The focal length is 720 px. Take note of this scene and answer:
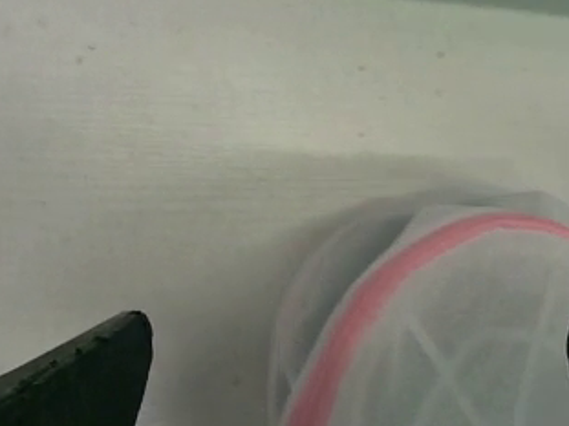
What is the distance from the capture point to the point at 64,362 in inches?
4.69

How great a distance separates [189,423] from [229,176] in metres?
0.099

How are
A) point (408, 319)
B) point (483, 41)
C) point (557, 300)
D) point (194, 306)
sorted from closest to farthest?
point (408, 319) → point (557, 300) → point (194, 306) → point (483, 41)

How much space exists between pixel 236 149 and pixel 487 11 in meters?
0.151

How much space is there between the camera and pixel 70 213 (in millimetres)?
280

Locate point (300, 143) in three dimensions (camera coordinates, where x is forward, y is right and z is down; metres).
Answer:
(0.313, 0.008, -0.030)

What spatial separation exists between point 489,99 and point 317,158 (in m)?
0.100

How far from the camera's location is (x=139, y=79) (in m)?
0.290

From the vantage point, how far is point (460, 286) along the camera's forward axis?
21.9cm

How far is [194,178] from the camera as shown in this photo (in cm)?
29.6

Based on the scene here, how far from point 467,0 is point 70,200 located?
0.683 ft

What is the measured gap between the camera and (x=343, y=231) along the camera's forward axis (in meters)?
0.318

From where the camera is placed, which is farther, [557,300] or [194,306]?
[194,306]

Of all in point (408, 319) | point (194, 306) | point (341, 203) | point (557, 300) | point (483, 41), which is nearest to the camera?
point (408, 319)

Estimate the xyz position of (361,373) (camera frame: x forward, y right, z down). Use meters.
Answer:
(0.199, 0.022, 0.045)

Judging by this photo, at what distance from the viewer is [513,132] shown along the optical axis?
1.160 ft

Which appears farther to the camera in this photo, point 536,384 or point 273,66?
point 273,66

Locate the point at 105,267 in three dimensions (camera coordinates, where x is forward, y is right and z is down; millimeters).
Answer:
(283, -66, 20)

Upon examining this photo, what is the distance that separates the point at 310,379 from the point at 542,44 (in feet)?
0.810

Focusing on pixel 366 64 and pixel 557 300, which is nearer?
pixel 557 300

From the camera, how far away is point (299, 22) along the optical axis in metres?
0.315

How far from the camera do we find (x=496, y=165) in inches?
13.74

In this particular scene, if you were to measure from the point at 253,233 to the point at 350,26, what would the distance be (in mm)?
104
